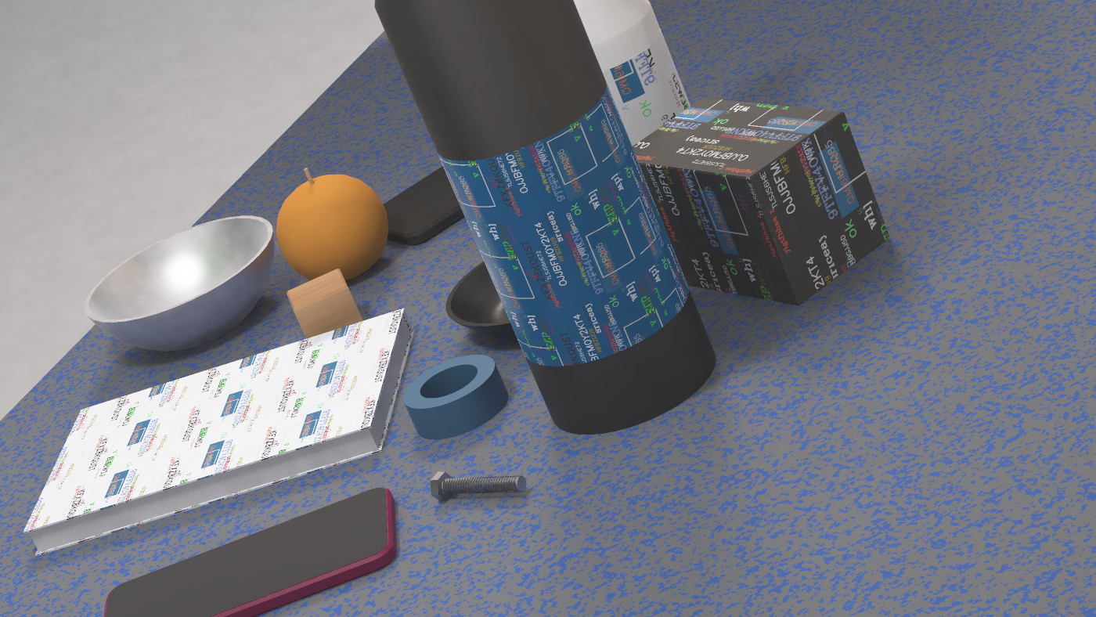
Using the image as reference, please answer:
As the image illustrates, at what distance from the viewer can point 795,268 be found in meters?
1.49

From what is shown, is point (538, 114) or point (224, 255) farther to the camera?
point (224, 255)

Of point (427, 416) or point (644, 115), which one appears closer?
point (427, 416)

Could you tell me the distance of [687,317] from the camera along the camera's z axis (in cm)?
144.5

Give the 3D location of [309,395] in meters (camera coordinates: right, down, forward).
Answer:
(-0.127, 0.046, 1.581)

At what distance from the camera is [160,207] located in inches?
167.17

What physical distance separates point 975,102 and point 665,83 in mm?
172

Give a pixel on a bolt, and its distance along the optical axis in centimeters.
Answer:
(477, 485), 142.9 centimeters

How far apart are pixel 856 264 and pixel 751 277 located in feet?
0.18

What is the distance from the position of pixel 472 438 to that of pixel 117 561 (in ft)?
0.65

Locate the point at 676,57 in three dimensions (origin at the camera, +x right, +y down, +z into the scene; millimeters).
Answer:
(82, -159, 1877)

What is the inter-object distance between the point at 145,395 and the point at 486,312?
0.676 feet

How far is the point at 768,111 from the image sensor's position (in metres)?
1.53

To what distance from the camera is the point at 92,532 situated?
1561 millimetres

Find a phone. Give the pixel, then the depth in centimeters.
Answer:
(269,564), 143.6 centimeters

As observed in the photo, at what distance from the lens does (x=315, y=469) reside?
1.53m

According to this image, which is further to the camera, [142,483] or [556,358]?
[142,483]

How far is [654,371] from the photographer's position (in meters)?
1.43

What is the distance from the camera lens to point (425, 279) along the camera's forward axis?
5.596 ft
